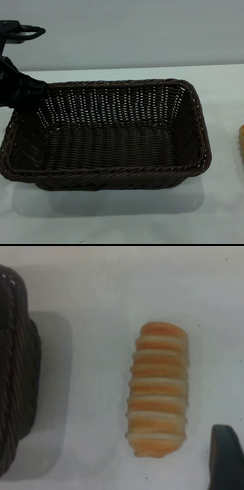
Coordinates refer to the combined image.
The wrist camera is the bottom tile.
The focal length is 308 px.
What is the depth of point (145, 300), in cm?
38.9
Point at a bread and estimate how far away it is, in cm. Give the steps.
Pixel: (158, 388)
Endpoints: (154, 457), (163, 322)
Size in the image = sqrt((163 - 154)^2 + (457 - 322)^2) = 135 px
True size ≈ 14.1 cm
Distance from the camera = focal length * true size / size in the image = 308 * 14.1 / 135 = 32.2 cm
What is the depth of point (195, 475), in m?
0.321
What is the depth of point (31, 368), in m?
0.334
